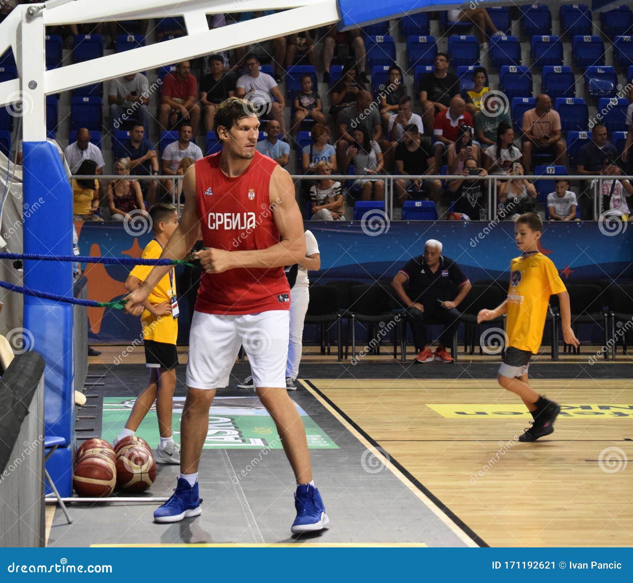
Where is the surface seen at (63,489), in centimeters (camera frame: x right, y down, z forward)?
(-144, 113, 509)

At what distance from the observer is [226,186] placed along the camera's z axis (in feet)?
14.8

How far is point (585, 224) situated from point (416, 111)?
3.55 metres

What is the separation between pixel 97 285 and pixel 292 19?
8276mm

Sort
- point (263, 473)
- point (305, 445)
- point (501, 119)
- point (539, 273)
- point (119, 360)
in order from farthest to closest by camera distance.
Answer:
point (501, 119) > point (119, 360) > point (539, 273) > point (263, 473) > point (305, 445)

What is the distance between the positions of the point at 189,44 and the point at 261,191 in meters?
1.26

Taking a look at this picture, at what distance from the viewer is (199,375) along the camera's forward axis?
457 centimetres

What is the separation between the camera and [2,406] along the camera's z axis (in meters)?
2.43

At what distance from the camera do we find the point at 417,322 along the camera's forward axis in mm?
12359

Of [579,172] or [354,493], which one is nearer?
[354,493]

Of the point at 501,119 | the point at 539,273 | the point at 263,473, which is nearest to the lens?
the point at 263,473

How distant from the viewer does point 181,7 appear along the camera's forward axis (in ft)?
17.5

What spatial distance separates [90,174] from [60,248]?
795cm

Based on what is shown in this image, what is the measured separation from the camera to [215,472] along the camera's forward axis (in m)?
5.82

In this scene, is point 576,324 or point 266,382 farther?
point 576,324

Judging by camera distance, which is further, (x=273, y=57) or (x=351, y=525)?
(x=273, y=57)

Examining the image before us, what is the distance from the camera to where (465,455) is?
6387 millimetres

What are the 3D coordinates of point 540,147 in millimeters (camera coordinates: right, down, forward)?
(3692, -2373, 14695)

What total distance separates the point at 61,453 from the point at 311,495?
154cm

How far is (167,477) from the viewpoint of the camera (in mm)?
5746

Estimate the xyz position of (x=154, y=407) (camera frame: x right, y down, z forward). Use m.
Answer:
(-1.54, 1.10, 8.47)

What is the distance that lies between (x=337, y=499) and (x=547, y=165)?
10.8 metres

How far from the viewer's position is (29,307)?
5.00 meters
